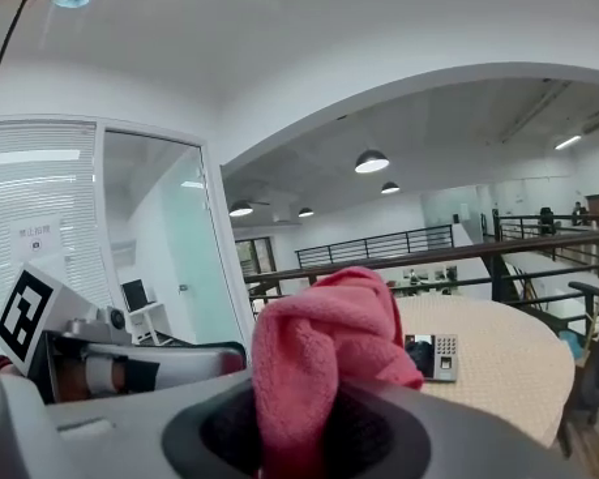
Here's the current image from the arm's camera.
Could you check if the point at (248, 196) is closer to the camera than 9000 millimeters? Yes
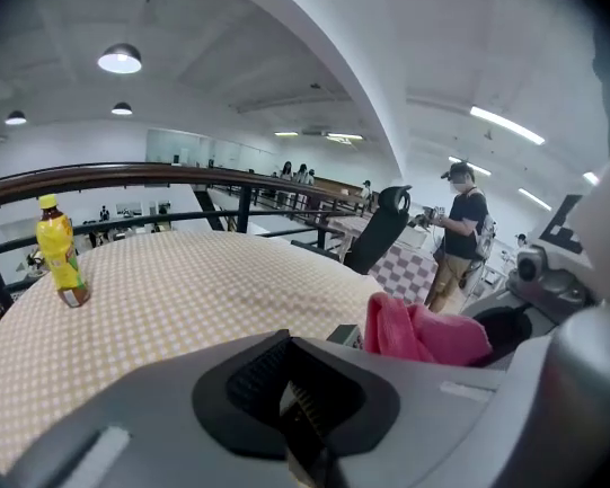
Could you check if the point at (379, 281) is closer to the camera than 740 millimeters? No
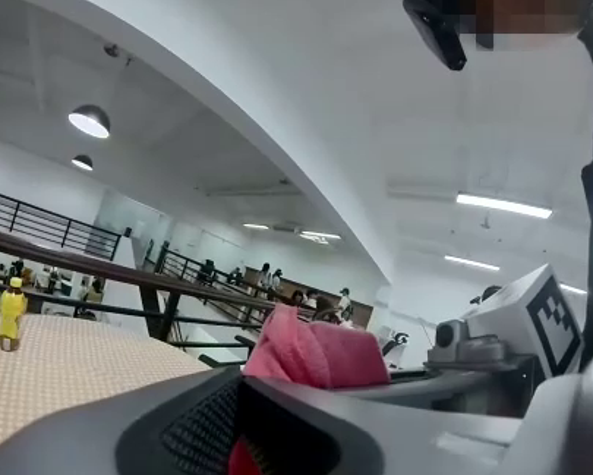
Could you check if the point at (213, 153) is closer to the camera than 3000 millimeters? No
